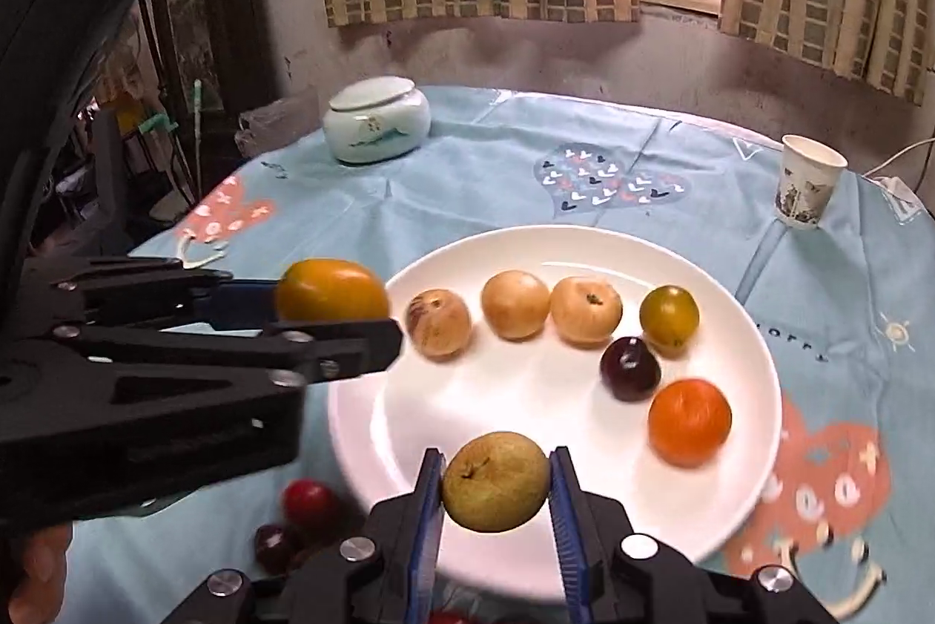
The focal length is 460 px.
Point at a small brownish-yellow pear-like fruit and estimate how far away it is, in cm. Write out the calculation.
Pixel: (495, 481)
Endpoints: (443, 482), (549, 482)
Apparent size = 549 - 443 = 106 px
Physical size ~ 2.5 cm
Depth = focal length * physical size / apparent size = 460 * 2.5 / 106 = 10.8 cm
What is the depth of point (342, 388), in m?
0.244
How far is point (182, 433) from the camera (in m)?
0.063
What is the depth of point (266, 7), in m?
1.127
